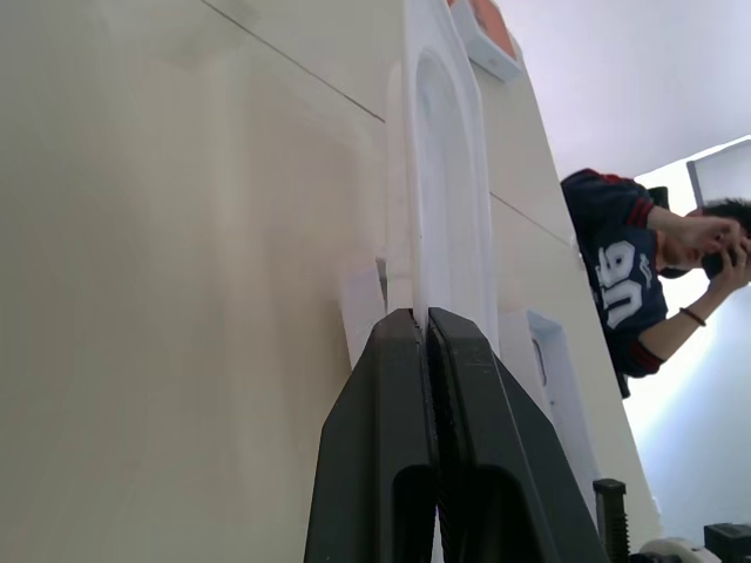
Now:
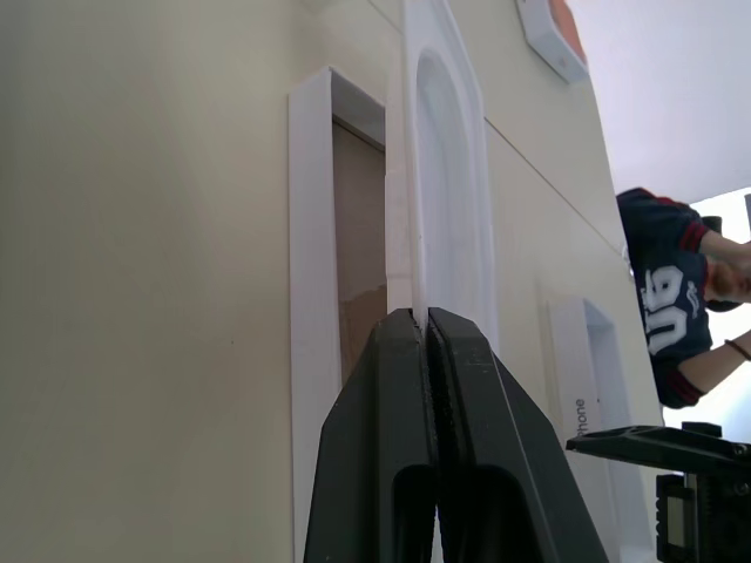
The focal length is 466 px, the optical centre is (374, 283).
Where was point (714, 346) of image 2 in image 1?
[669, 314]
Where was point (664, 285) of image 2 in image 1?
[618, 260]
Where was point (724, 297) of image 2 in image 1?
[675, 265]
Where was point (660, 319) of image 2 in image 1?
[616, 294]
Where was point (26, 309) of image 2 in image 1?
out of view
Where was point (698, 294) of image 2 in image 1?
[650, 266]
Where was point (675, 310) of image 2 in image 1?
[630, 283]
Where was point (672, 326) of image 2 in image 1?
[629, 299]
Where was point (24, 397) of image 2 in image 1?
out of view
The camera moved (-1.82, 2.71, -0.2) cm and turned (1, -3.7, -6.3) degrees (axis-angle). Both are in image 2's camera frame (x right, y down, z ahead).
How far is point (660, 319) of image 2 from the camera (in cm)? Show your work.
Same point in image 1: (616, 294)
Lens distortion: small
With the camera's turn undone = (616, 294) rotated by (-1, 3.7, 6.3) degrees = (653, 332)
Parallax in y = 332 - 319 = 13 px
Pixels from centre = 332 - 283 = 49 px
Depth = (focal length × move down - pixels from centre × move ahead) / parallax = (466 × 2.71 - 49 × (-0.2)) / 13 = (1262.86 - (-9.8)) / 13 = 1272.66 / 13 = 97.9 cm
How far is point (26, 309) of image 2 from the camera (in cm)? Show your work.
Same point in image 1: out of view, so can't triangulate
Estimated depth ≈ 9.7 cm
